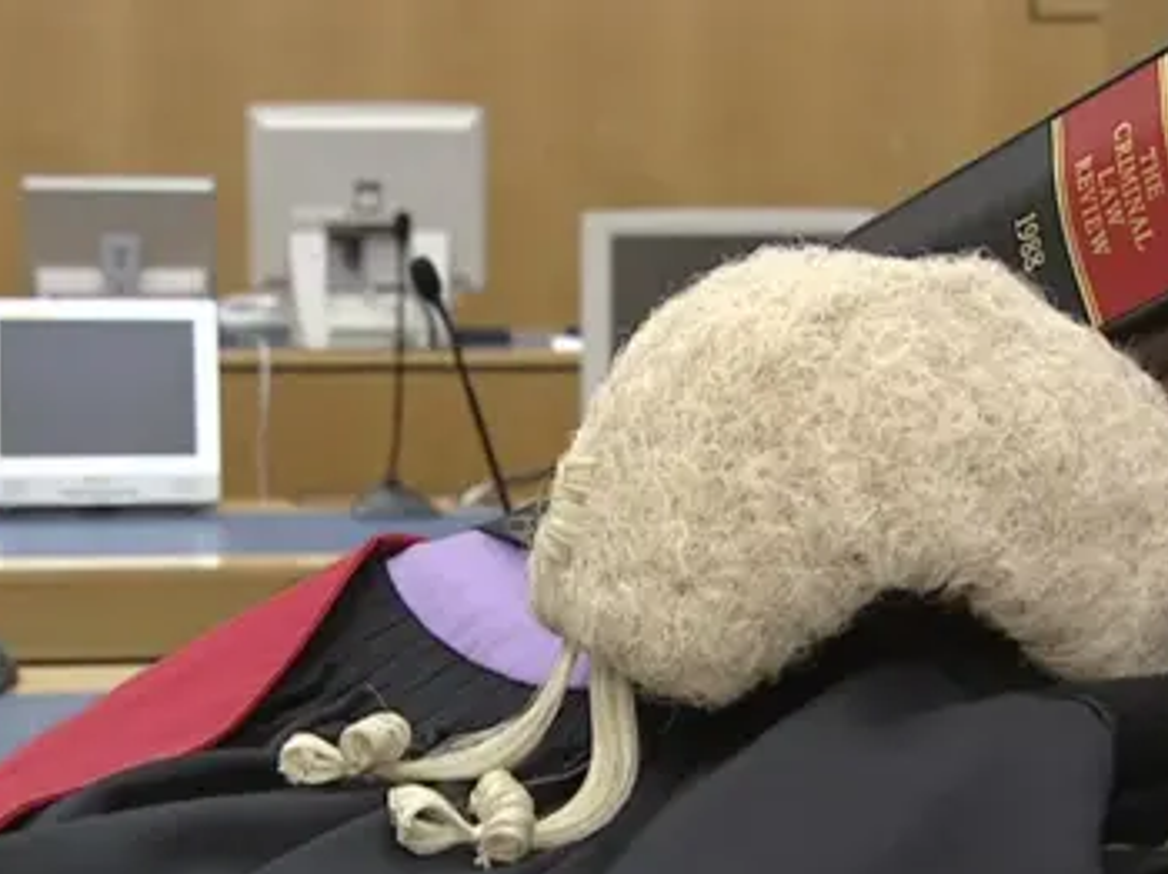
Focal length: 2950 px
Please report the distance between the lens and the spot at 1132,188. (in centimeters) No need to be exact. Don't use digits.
One hundred eighty-nine centimetres.
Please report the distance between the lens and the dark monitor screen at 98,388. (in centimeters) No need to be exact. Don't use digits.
Four hundred three centimetres.
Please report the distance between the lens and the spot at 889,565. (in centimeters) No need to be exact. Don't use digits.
One hundred seventy-seven centimetres.
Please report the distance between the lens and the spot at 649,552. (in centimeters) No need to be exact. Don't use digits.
One hundred eighty centimetres.
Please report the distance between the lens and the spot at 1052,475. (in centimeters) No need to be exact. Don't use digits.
One hundred seventy-eight centimetres.
